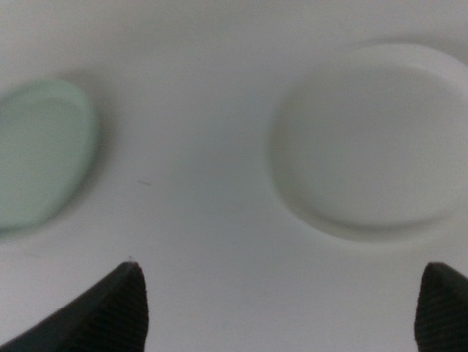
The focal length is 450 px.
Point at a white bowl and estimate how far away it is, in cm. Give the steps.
Position in the image: (390, 138)
Edge pixels: (346, 56), (422, 224)
Size in pixels = √((422 − 346)² + (224 − 56)²) = 184 px
Real size ≈ 16.3 cm
Distance = focal length × real size / size in pixels = 450 × 16.3 / 184 = 39.9 cm
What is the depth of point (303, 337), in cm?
33.6
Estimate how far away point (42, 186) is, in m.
0.44
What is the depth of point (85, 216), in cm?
41.9
